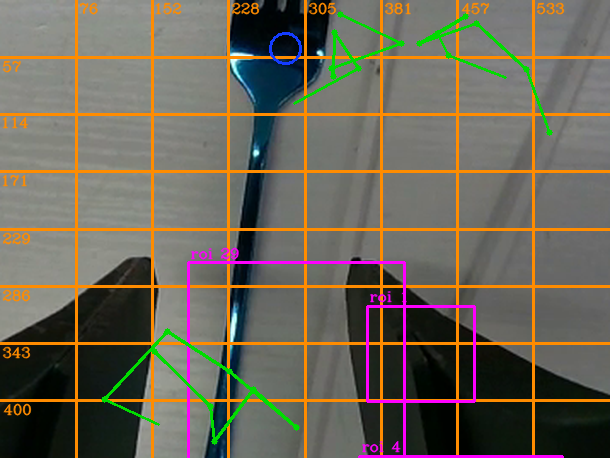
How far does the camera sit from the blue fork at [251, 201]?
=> 17.0 cm
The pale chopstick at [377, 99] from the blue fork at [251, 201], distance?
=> 4.0 cm
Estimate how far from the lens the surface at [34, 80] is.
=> 16.6 cm
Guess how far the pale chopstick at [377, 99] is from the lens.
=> 16.6 cm
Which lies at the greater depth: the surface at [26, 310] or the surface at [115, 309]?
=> The surface at [26, 310]
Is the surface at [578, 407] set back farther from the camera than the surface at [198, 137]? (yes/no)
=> No
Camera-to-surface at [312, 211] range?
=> 17.3 cm
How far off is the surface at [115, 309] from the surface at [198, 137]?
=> 7.0 cm
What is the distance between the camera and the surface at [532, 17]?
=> 16.1 cm
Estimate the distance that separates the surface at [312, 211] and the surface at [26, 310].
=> 8.3 cm
